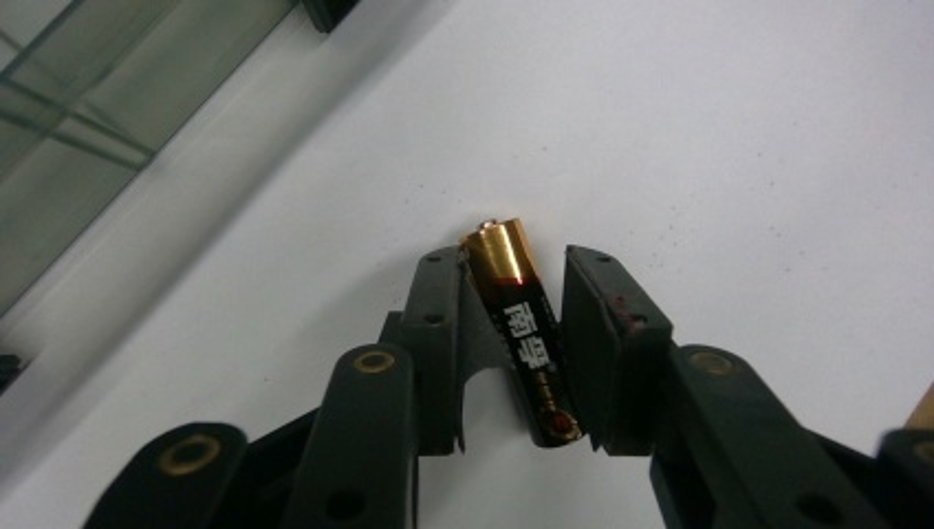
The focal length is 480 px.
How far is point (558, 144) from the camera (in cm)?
11.3
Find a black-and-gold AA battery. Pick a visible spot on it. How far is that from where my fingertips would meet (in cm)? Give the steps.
Where the fingertips would meet: pixel (511, 292), depth ≈ 11.2 cm
Black-and-gold AA battery: pixel (494, 247), depth ≈ 9.0 cm
Forward = object depth − fingertip depth = 9.0 − 11.2 = -2.2 cm
Right of the fingertips ≈ -0.5 cm
Down from the fingertips ≈ -1.0 cm
Straight-line distance = √(forward² + right² + down²) = √((-2.2)² + (-0.5)² + (-1.0)²) = 2.5 cm
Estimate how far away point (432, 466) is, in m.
0.107
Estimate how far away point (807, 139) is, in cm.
12.2
